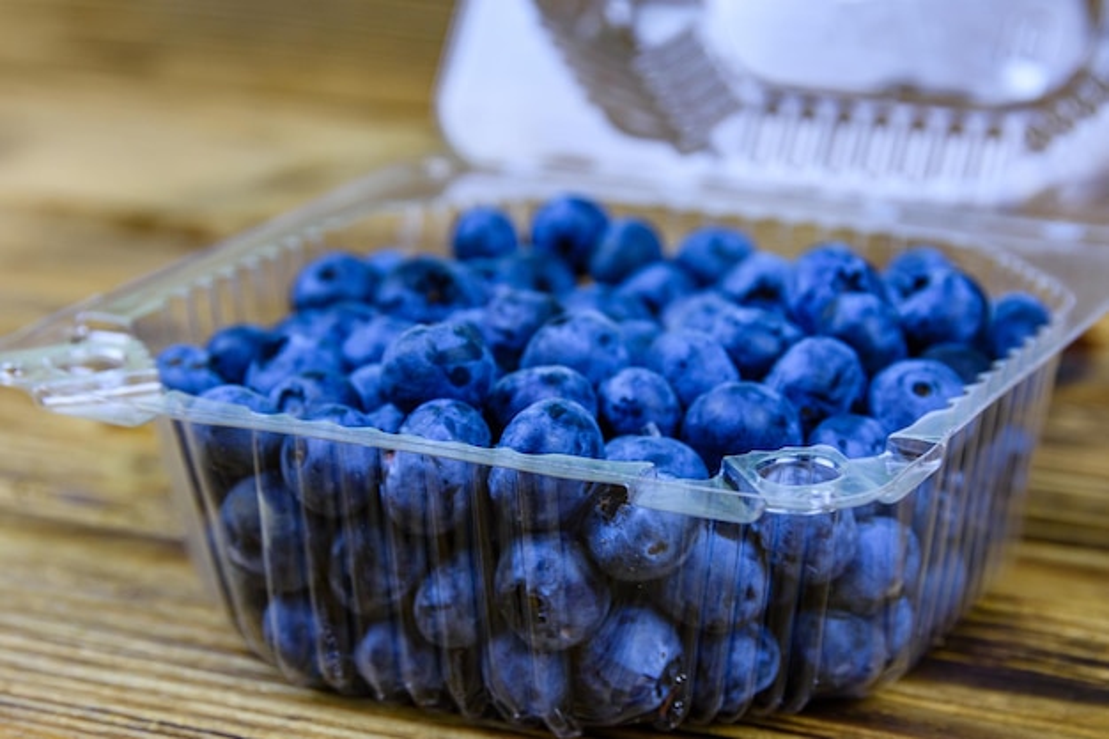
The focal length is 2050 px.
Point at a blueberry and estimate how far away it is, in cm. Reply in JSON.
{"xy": [544, 490], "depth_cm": 23.5}
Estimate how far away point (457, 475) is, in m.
0.24
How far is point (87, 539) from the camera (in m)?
0.31
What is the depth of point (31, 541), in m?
0.31
